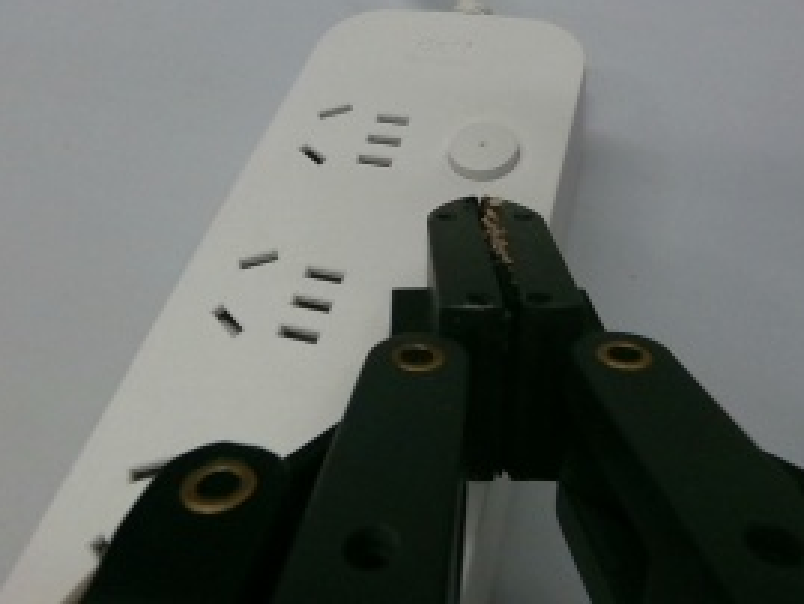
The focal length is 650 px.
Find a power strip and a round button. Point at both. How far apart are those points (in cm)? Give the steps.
Power strip: at (422, 121), depth: about 14.2 cm
Round button: at (482, 148), depth: about 13.2 cm
Offset across the image: about 1.4 cm
Depth offset = 14.2 - 13.2 = 1.0 cm
Straight-line distance = sqrt(offset across the image^2 + depth offset^2) = sqrt(1.4^2 + 1.0^2) = 1.7 cm
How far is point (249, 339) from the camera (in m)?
0.116
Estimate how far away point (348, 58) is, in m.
0.158
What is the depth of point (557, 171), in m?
0.129
